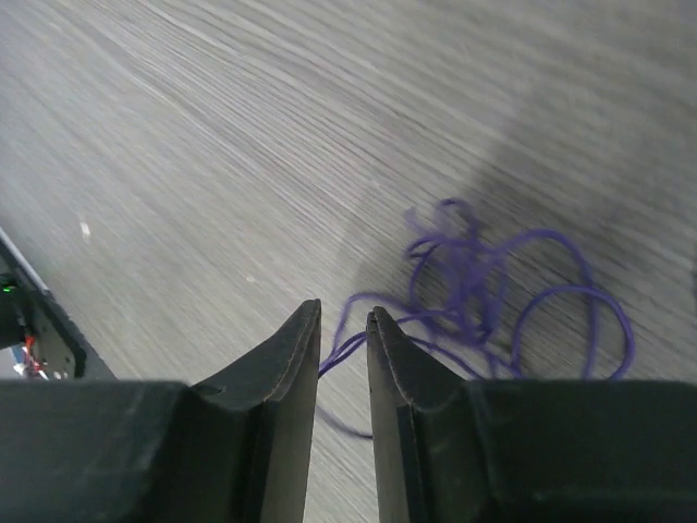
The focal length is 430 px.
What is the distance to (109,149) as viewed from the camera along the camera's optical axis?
253 millimetres

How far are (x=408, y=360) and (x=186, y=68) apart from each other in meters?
0.176

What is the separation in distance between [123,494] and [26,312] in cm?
43.6

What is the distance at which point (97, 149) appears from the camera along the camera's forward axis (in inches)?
10.30

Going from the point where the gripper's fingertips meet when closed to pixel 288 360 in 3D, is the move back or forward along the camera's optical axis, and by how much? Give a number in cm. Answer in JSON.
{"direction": "back", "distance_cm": 5.7}

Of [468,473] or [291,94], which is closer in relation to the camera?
[468,473]

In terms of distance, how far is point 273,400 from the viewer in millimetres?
65

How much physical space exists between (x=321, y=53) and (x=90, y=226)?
22.4cm

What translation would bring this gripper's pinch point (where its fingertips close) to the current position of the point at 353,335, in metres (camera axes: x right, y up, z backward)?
(0.004, -0.013, -0.027)

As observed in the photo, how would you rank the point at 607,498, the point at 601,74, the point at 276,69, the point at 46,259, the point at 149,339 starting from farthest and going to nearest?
the point at 46,259 → the point at 149,339 → the point at 276,69 → the point at 601,74 → the point at 607,498

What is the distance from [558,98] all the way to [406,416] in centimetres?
10.2

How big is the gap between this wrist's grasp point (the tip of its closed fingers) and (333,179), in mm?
51

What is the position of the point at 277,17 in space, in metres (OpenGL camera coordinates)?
(-0.028, 0.092, -0.160)

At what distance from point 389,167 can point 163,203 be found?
0.144 m

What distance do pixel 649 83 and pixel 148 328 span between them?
283mm

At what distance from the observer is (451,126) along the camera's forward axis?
0.132 metres

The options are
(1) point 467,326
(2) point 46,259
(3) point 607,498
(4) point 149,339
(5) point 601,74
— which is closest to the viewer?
(3) point 607,498

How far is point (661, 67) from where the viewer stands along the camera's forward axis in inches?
3.95

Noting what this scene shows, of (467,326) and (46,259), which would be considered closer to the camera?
(467,326)

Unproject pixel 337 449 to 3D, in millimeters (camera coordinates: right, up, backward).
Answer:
(-6, -88, -199)

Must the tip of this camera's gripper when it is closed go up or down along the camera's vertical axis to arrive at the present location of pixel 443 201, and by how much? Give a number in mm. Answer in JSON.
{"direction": "up", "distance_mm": 38}

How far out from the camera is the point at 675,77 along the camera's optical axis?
0.326ft

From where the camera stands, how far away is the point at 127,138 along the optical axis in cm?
23.9

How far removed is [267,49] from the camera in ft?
0.546

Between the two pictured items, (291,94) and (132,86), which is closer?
(291,94)

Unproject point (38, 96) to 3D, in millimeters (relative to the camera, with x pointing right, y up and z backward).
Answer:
(-214, 113, -290)

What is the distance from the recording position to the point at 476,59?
124 mm
